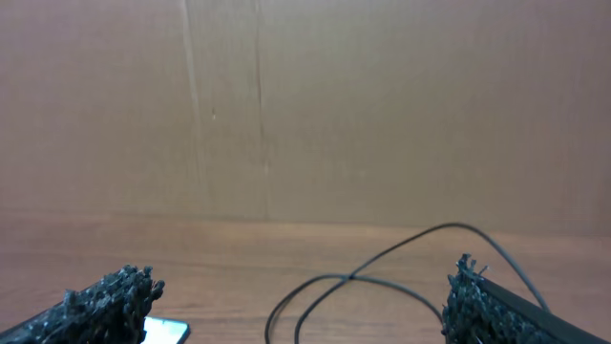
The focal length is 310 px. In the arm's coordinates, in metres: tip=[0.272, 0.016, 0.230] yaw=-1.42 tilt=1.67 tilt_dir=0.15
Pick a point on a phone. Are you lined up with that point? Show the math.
Phone: pixel (159, 329)
Spot straight below the gripper: below the image
Error right in the image ≈ -0.192 m
Error up in the image ≈ 0.221 m
Image right, in the arm's axes = (cos(yaw), sin(yaw)) = (cos(-1.42), sin(-1.42)) = (0.150, -0.989)
Image up, in the arm's axes = (-sin(yaw), cos(yaw)) = (0.989, 0.150)
Move = error right × image right + error up × image up = -0.192 × (0.150, -0.989) + 0.221 × (0.989, 0.150) = (0.190, 0.223) m
Target = tip + move = (0.272, 0.016) + (0.190, 0.223) = (0.462, 0.239) m
Length of the move = √(0.190² + 0.223²) = 0.293 m
Lined up (within 0.02 m)? 0.293 ≥ 0.02, so no
